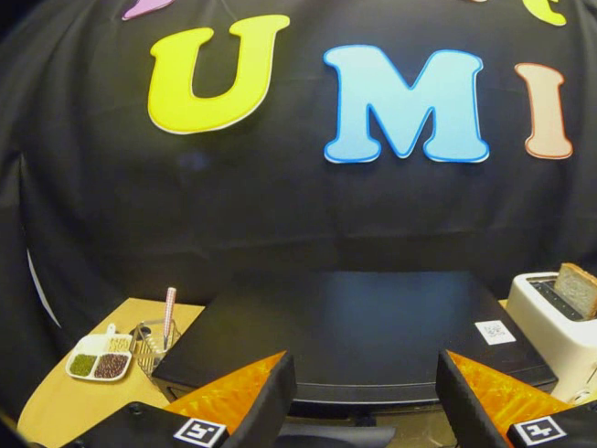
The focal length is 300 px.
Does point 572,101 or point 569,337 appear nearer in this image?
point 569,337

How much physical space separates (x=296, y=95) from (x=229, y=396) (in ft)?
1.872

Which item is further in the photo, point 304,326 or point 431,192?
point 431,192

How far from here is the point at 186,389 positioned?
183 mm

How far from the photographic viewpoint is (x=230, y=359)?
221mm

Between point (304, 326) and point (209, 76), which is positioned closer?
point (304, 326)

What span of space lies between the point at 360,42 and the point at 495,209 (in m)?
0.517

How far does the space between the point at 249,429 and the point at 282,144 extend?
550 millimetres

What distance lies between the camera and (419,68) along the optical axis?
1.613 feet

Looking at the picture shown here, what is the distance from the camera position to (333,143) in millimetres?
551

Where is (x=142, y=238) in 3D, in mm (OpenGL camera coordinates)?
(-387, -33, -641)

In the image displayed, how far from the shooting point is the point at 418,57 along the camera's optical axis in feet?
1.592

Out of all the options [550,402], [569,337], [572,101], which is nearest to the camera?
[550,402]

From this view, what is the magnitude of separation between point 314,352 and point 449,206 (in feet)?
1.567

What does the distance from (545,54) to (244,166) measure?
82.2 cm

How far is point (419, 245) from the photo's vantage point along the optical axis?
22.89 inches

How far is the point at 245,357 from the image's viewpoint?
225mm

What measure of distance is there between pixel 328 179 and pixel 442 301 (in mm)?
361

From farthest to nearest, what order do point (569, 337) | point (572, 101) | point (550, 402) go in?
point (572, 101) > point (569, 337) > point (550, 402)

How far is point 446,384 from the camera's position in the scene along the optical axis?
104 millimetres

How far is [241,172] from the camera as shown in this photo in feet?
1.910

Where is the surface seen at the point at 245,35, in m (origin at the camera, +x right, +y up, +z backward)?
(-0.148, 0.456, -0.495)

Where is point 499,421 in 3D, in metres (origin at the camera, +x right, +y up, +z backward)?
(0.059, -0.075, -0.056)
